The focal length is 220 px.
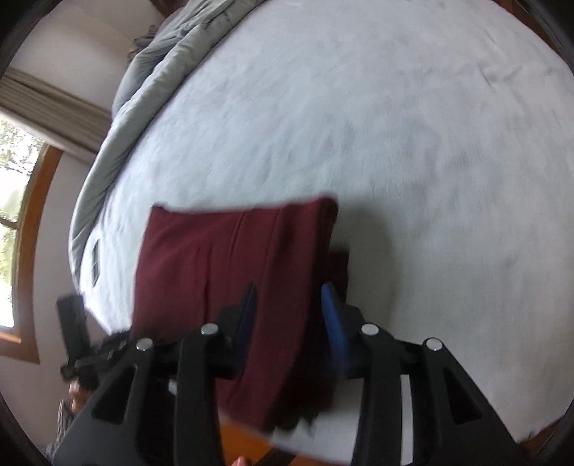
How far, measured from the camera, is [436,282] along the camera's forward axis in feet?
0.486

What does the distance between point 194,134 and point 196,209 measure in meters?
0.219

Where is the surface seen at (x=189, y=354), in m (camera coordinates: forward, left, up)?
(0.062, 0.033, -0.040)

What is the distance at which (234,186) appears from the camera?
0.998 ft

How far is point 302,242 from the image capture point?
0.558 ft

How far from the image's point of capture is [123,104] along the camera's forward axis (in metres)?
0.755

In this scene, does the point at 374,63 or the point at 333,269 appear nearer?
the point at 333,269

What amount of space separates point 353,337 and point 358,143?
0.670ft

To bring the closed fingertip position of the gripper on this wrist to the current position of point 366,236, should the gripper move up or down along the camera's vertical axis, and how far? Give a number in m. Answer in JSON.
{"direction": "up", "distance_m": 0.035}

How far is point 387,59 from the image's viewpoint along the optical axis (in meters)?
0.221

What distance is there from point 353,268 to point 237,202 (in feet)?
0.581

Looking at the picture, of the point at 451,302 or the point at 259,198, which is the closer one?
the point at 451,302

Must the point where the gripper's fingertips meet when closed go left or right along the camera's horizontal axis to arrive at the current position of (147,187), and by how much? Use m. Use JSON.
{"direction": "left", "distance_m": 0.358}

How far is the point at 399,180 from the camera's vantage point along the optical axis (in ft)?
0.605

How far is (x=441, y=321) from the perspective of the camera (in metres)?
0.138

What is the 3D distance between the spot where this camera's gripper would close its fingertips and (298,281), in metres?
0.034

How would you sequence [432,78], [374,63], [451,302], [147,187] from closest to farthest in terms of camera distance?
1. [451,302]
2. [432,78]
3. [374,63]
4. [147,187]

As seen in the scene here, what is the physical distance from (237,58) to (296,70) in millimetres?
299

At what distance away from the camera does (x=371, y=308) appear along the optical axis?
0.171 meters

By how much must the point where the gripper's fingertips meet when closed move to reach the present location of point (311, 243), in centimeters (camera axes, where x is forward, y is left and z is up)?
(3.7, -1.7, 3.0)

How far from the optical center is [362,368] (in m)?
0.064

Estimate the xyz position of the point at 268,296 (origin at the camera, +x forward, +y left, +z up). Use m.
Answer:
(0.166, 0.015, -0.048)

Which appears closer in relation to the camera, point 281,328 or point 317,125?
point 281,328

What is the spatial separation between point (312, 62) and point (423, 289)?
1.275 feet

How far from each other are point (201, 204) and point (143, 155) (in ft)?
1.476

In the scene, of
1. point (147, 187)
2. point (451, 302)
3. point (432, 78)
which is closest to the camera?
point (451, 302)

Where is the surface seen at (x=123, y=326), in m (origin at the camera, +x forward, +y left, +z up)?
(0.383, 0.389, -0.217)
